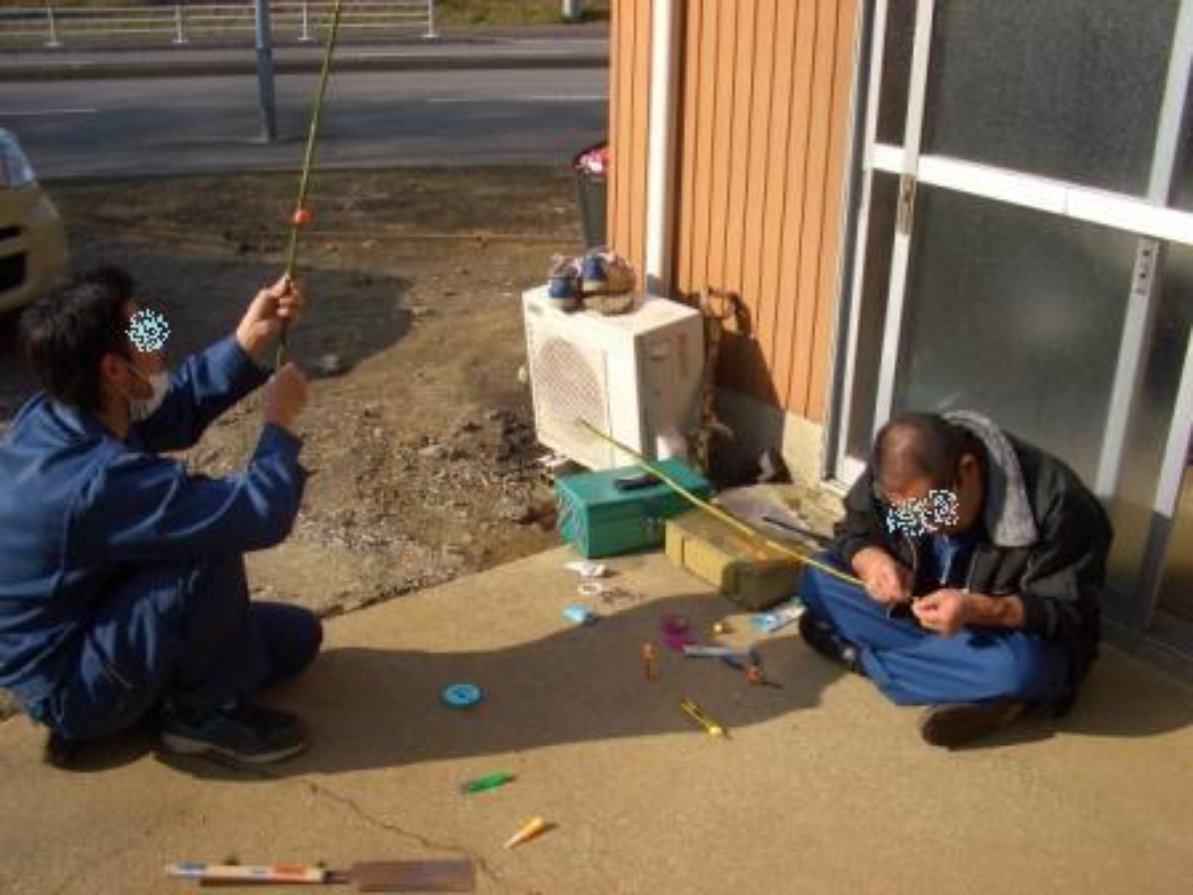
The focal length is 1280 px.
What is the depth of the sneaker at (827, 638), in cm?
390.3
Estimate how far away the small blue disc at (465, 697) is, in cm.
371.7
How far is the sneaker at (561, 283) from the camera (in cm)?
508.6
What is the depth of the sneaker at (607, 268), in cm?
511.3
